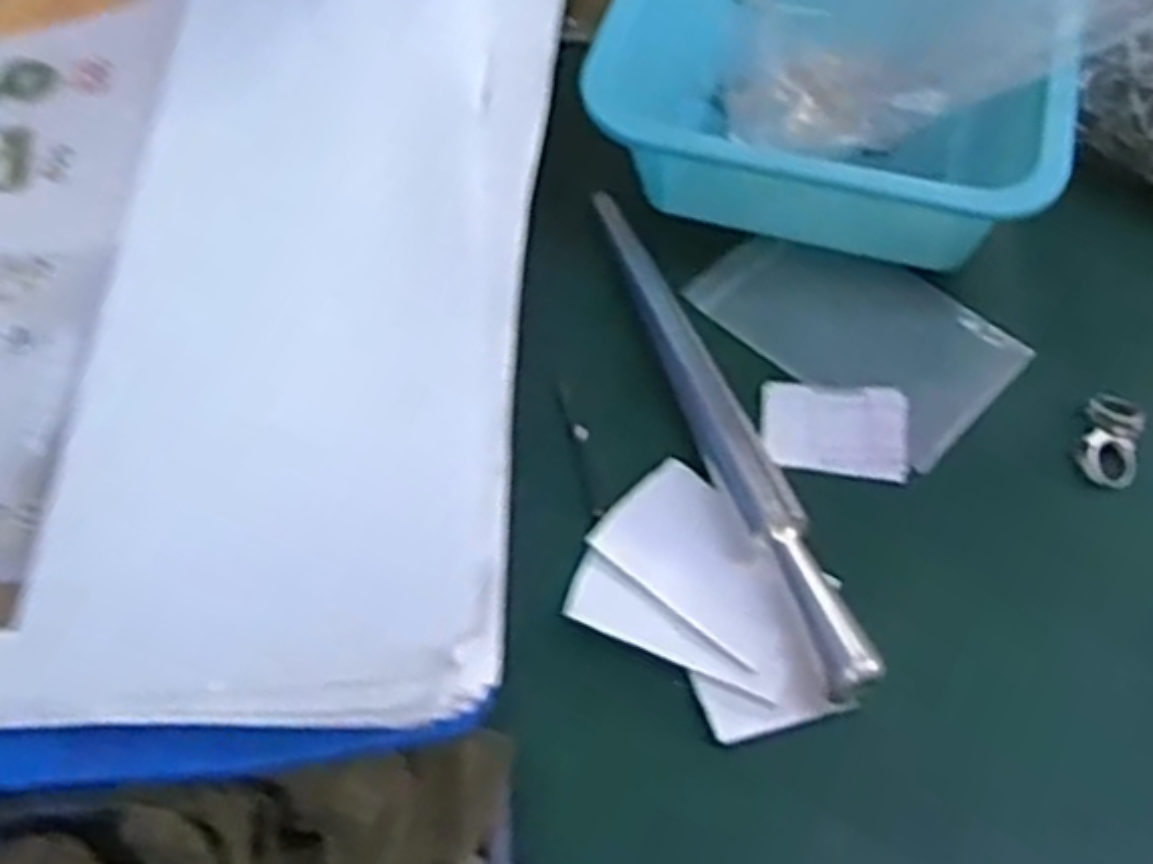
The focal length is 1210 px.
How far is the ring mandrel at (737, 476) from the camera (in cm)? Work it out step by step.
Opposite edges: (590, 194), (863, 691)
Actual span ~ 21.3 cm
Span in pixels = sqrt((863 - 590)**2 + (691 - 194)**2) = 567 px
Depth = focal length * actual span / span in pixels = 1210 * 21.3 / 567 = 45.5 cm
